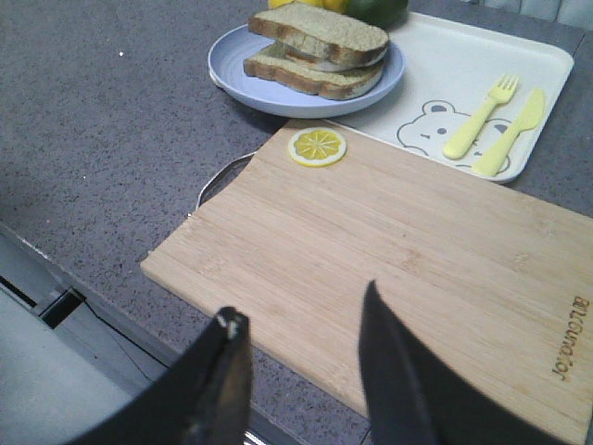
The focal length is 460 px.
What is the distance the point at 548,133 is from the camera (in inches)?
18.97

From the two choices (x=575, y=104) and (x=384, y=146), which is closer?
(x=384, y=146)

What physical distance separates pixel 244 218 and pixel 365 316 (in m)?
0.307

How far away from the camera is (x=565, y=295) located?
33.9 centimetres

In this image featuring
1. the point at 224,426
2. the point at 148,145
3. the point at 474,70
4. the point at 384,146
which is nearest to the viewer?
the point at 224,426

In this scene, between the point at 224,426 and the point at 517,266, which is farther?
the point at 517,266

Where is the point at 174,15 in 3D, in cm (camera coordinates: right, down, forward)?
(-18.0, -29.7, 69.6)

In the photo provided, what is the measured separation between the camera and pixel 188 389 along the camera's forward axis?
0.076 meters

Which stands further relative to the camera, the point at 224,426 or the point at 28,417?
the point at 28,417

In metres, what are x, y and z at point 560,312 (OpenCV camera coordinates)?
(0.191, 0.072, 0.330)

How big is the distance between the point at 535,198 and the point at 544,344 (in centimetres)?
14.0

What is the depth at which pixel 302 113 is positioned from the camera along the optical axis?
0.470 metres

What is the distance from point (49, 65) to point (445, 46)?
20.59 inches

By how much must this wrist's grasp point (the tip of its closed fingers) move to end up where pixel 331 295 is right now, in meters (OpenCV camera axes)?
(0.026, 0.032, 0.234)

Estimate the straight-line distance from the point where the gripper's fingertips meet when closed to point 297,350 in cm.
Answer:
21.7

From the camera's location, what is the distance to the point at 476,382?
30.1cm

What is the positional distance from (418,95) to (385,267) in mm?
253

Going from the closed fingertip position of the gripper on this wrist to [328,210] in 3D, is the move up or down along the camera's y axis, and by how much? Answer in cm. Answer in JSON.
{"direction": "up", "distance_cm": 3.3}

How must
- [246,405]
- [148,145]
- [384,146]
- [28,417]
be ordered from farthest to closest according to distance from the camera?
[28,417] > [148,145] > [384,146] > [246,405]

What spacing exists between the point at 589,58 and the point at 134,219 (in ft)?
1.867

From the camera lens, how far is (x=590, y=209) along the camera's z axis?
16.25 inches

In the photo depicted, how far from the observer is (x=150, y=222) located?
42.8 cm

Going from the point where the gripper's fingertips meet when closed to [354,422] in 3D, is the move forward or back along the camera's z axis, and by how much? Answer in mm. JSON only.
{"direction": "forward", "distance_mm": 189}

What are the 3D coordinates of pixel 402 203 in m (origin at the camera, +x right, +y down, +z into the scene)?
(0.097, -0.007, 0.407)

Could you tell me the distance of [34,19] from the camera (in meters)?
0.706

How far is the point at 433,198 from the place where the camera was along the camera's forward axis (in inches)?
16.10

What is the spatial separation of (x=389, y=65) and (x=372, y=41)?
37 millimetres
